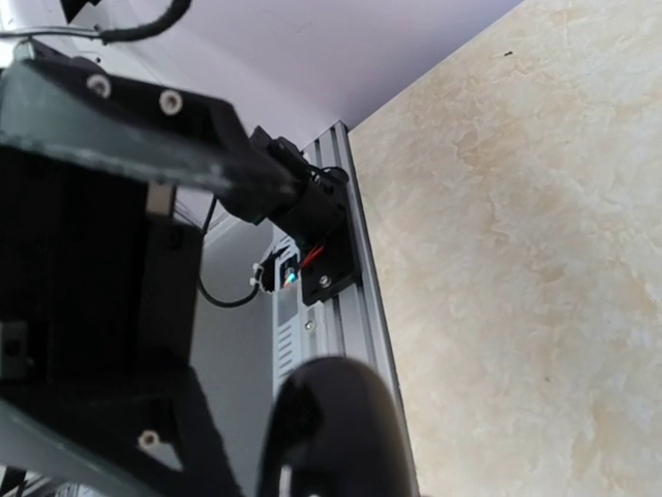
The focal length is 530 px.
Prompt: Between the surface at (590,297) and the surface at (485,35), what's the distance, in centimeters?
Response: 40.8 centimeters.

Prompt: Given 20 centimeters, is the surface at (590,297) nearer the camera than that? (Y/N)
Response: N.

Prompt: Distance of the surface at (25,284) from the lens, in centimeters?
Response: 13.1 centimeters.

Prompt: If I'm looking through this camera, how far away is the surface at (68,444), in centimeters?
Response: 11.1 centimeters.

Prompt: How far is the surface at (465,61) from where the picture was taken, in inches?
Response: 23.8 inches.

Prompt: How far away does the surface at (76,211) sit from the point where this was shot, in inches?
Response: 5.6 inches.

